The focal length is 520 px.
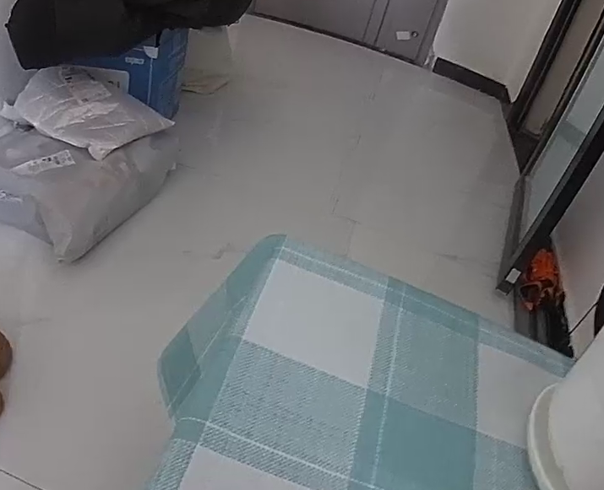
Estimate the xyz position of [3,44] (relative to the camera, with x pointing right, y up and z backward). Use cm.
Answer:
(-58.4, 45.4, -89.5)

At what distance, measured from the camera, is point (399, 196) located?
1314 millimetres

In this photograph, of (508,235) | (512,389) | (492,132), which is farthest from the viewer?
(492,132)

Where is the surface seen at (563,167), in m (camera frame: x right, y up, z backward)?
(0.644, 0.224, -1.179)

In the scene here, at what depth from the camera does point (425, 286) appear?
41.63 inches

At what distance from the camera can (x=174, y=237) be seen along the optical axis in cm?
97.8

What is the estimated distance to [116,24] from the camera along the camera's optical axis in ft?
2.778

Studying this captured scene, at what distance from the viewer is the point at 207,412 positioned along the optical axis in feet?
0.786

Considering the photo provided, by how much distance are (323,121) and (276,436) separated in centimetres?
138.1

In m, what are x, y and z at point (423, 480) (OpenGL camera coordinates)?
(0.065, -0.118, -0.244)

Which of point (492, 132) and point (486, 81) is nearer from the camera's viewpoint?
point (492, 132)

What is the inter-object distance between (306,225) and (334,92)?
31.55 inches

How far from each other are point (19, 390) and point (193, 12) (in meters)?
0.739

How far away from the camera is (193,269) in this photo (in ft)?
3.039

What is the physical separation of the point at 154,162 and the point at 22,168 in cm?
26.4

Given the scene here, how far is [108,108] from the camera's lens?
3.230 ft

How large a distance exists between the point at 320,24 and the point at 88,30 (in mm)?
1699

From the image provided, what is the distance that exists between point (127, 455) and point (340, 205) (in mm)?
757

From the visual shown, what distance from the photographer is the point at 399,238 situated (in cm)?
116.7

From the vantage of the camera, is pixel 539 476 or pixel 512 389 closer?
pixel 539 476

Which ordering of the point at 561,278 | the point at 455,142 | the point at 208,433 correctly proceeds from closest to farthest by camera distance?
the point at 208,433
the point at 561,278
the point at 455,142

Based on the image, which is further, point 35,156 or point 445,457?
point 35,156

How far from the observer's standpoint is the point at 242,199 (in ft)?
3.679
